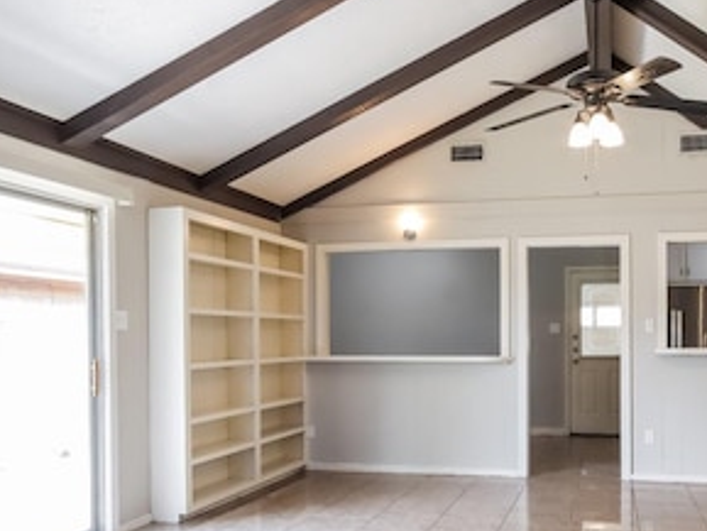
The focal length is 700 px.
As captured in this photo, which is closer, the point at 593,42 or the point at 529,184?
the point at 593,42

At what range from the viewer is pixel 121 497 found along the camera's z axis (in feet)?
15.2

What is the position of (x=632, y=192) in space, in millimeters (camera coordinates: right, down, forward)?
(2349, -612, 5662)

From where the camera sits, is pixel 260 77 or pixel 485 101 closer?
pixel 260 77

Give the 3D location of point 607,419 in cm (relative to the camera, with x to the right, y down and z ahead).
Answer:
(308, 186, 797)

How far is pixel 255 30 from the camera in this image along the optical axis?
3861mm

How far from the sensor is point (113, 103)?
165 inches

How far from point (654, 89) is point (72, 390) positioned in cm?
381

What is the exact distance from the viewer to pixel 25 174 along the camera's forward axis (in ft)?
13.2

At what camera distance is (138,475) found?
479 cm

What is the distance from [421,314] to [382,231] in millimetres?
833

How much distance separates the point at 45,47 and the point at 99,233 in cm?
134

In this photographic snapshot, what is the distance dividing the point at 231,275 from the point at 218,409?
108 centimetres

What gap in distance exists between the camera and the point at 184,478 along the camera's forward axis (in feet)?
15.8

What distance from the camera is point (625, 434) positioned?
550 centimetres

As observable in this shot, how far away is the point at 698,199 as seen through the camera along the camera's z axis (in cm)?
548

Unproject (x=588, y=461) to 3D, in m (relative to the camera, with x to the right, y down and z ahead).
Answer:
(2.28, 1.90, 6.39)

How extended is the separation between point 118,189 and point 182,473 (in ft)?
6.16

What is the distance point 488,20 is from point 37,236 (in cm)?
302

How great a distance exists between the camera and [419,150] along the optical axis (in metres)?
6.33

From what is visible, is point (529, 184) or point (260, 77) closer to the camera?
point (260, 77)
